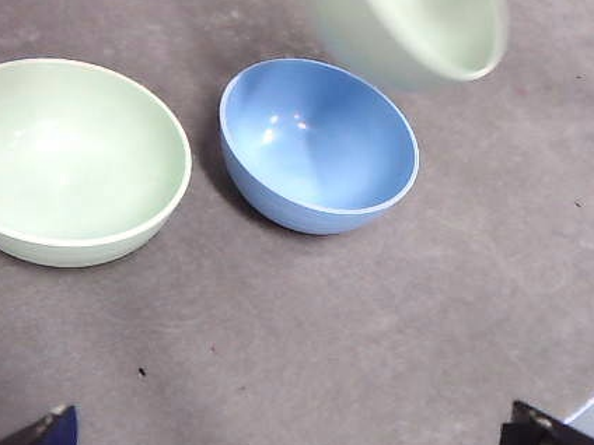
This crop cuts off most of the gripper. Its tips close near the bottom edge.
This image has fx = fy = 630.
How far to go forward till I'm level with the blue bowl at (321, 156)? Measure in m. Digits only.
0.363
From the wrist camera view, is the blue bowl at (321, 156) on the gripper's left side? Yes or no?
No.
